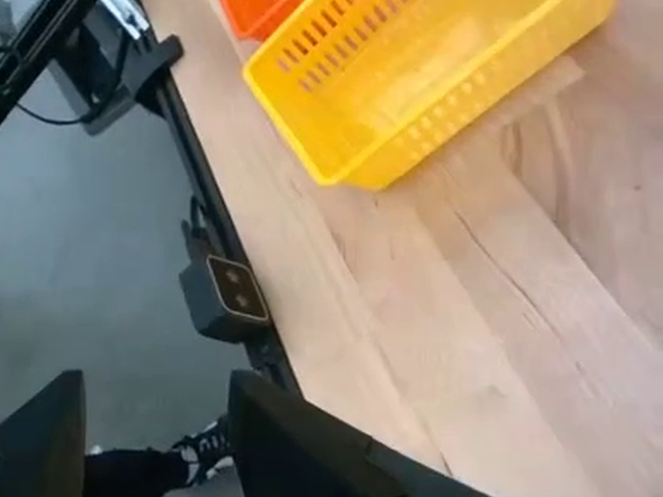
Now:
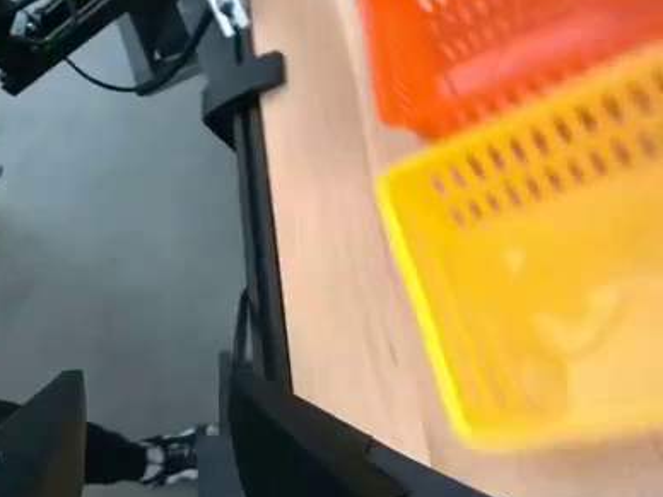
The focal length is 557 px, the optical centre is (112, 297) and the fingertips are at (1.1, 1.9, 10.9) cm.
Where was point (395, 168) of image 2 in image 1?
[252, 60]
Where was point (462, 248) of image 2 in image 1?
[314, 106]
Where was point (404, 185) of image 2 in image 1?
[261, 71]
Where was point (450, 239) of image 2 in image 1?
[305, 101]
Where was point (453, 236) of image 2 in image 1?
[307, 98]
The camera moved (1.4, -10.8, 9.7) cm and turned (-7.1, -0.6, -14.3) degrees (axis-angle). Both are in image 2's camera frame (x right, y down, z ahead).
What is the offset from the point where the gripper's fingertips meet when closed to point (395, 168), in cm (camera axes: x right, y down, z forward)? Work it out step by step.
In image 1: (252, 60)
Lens distortion: small
Without the rotation = (252, 60) rotated by (7.1, 0.6, 14.3) degrees = (333, 20)
Disparity in y = 20 - 168 = -148 px
Pixels from centre = 20 - 297 = -277 px
Depth = (focal length * move down - pixels from centre * move ahead) / disparity = (557 * (-10.8) - (-277) * 9.7) / (-148) = (-6015.6 - (-2686.9)) / (-148) = -3328.7 / (-148) = 22.5 cm
Right of the camera = (x - centre x) * depth / focal length = (395 - 112) * 22.5 / 557 = 11.4 cm
Down from the camera = (y - centre y) * depth / focal length = (168 - 297) * 22.5 / 557 = -5.2 cm
From the fingertips = (right, down, depth) - fingertips = (11.4, -5.2, 22.5) - (1.1, 1.9, 10.9) = (10.3, -7.1, 11.6) cm
Between the fingers? no
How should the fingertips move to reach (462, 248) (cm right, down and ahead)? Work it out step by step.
In image 1: (314, 106)
Lens distortion: small
Without the rotation = (314, 106) rotated by (7.1, 0.6, 14.3) degrees = (382, 86)
Disparity in y = 86 - 248 = -162 px
Pixels from centre = 86 - 297 = -211 px
Depth = (focal length * move down - pixels from centre * move ahead) / disparity = (557 * (-10.8) - (-211) * 9.7) / (-162) = (-6015.6 - (-2046.7)) / (-162) = -3968.9 / (-162) = 24.5 cm
Right of the camera = (x - centre x) * depth / focal length = (462 - 112) * 24.5 / 557 = 15.4 cm
Down from the camera = (y - centre y) * depth / focal length = (248 - 297) * 24.5 / 557 = -2.2 cm
From the fingertips = (right, down, depth) - fingertips = (15.4, -2.2, 24.5) - (1.1, 1.9, 10.9) = (14.3, -4.1, 13.6) cm
Between the fingers? no
